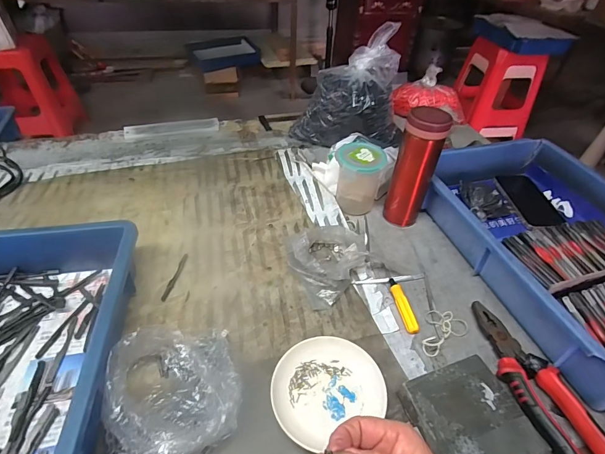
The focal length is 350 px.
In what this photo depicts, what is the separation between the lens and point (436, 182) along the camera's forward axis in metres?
0.562

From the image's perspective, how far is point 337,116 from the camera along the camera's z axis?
27.52 inches

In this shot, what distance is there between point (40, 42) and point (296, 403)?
2156 mm

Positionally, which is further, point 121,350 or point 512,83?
point 512,83

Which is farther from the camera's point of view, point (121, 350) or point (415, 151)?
point (415, 151)

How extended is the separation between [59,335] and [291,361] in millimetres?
274

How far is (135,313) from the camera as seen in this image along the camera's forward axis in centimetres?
45.3

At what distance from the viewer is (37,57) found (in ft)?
5.666

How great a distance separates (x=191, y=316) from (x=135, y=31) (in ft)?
8.478

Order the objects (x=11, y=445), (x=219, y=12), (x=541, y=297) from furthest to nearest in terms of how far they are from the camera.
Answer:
1. (x=219, y=12)
2. (x=541, y=297)
3. (x=11, y=445)

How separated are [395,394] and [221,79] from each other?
2399mm

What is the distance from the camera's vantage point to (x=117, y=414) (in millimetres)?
327

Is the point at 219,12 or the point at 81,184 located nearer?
the point at 81,184

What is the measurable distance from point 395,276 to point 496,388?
0.190 m

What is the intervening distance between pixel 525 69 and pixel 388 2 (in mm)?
1066

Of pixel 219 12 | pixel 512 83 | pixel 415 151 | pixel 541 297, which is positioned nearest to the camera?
pixel 541 297

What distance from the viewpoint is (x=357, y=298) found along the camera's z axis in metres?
0.486

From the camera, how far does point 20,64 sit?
5.158 ft

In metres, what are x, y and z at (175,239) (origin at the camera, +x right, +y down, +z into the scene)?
(-0.198, 0.019, 0.553)

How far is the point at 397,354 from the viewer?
1.406ft

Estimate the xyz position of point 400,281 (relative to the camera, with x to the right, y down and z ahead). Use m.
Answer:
(0.141, 0.079, 0.511)

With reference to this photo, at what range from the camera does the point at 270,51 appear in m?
2.394

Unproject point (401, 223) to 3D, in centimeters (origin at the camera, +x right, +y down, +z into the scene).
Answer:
(17.1, -0.6, 60.9)
